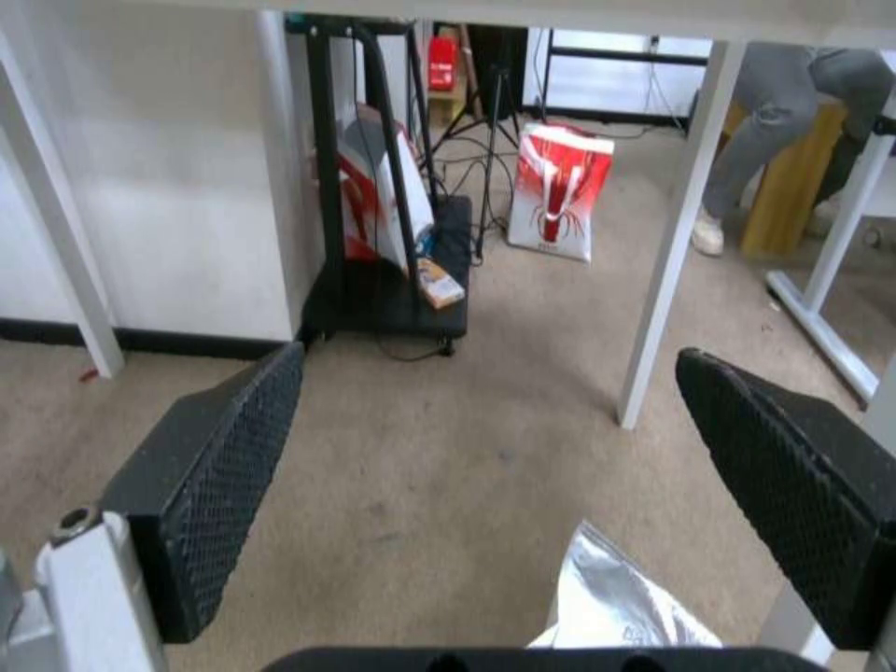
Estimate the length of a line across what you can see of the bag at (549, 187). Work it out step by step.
Actual span: about 25.9 cm
Endpoints: (516, 180), (595, 197)
Span in pixels = sqrt((595 - 516)^2 + (197 - 180)^2) = 81 px
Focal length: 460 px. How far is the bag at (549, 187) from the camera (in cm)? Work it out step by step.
Depth = focal length * actual span / span in pixels = 460 * 25.9 / 81 = 147.1 cm
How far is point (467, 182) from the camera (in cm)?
197.9
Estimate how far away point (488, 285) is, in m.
1.430
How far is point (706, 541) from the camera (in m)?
0.840
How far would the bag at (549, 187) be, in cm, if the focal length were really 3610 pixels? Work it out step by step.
Depth = focal length * actual span / span in pixels = 3610 * 25.9 / 81 = 1154.3 cm
